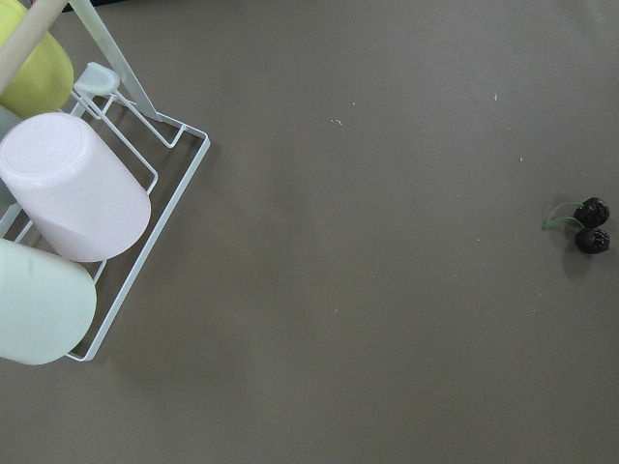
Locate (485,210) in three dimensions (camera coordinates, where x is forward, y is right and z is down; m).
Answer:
(0.428, 0.167, -0.023)

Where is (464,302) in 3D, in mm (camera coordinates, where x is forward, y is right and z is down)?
(404, 139, 61)

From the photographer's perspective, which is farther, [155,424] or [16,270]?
[155,424]

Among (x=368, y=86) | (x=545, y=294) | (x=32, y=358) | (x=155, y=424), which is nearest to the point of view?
(x=32, y=358)

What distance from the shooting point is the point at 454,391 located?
15.10 inches

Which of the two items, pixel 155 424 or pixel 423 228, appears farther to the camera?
pixel 423 228

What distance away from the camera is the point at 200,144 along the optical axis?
1.437ft

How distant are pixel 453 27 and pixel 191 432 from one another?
47.5 cm

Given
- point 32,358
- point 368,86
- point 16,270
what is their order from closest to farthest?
1. point 16,270
2. point 32,358
3. point 368,86

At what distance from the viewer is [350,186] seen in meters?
0.431

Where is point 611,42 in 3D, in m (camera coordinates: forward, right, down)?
(0.485, 0.328, -0.209)

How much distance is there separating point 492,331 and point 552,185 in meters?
0.158

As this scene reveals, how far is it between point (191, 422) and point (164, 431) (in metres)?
0.022

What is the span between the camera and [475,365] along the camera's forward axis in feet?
1.279

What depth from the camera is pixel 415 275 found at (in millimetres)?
410

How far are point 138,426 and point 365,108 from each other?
1.169ft

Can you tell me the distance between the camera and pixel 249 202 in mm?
424

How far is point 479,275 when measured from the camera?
0.411 m

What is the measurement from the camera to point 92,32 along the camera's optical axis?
32.4 centimetres

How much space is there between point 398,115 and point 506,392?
27.6 cm

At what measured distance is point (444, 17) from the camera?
48.7 centimetres

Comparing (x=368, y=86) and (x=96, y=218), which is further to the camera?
(x=368, y=86)

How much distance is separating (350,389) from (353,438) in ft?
0.127
